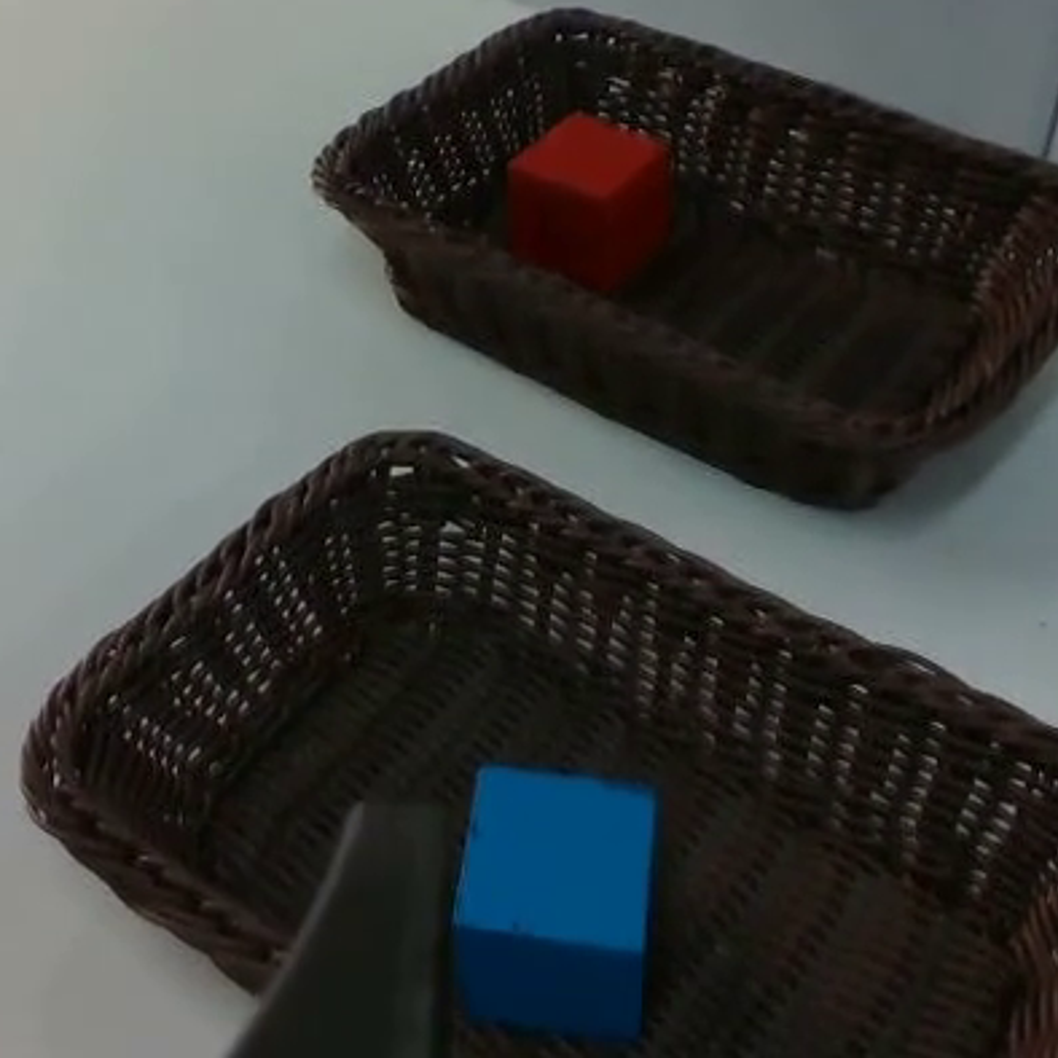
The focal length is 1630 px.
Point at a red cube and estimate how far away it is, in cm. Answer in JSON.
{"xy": [589, 186], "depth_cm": 66.0}
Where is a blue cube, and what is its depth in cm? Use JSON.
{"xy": [554, 895], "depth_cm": 42.6}
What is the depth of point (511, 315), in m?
0.645
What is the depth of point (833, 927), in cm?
47.4
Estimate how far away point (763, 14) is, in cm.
81.7
